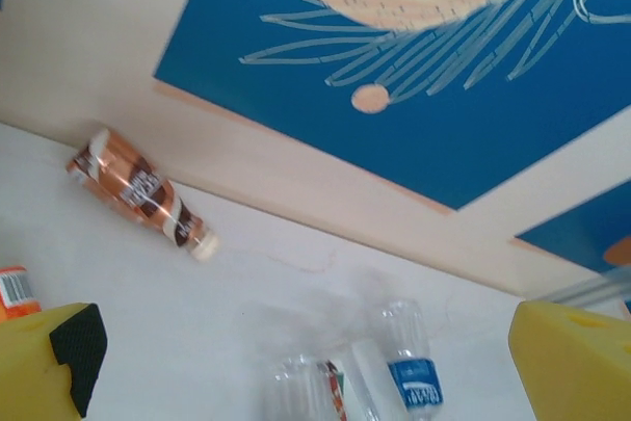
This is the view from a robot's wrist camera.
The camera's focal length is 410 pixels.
Q1. Compute the distance along the gripper's forward axis from the finger tips to the smaller blue-label bottle at column 398, row 326. [centimeters] A rough figure will do. Reply in plain English.
A1. In the pointing direction, the distance still to close between the jaws and the smaller blue-label bottle at column 398, row 326 is 29 cm.

Q2. Going by the picture from the wrist, should the gripper shift up or shift down to point at the smaller blue-label bottle at column 398, row 326? Reply in plain English.
A2. To aim directly at the smaller blue-label bottle at column 398, row 326, the end effector must shift, in its own camera frame, down.

Q3. Left of the end effector or right of it, where's the smaller blue-label bottle at column 398, row 326? Reply in plain English.
A3. To center on the smaller blue-label bottle at column 398, row 326, the arm must translate right.

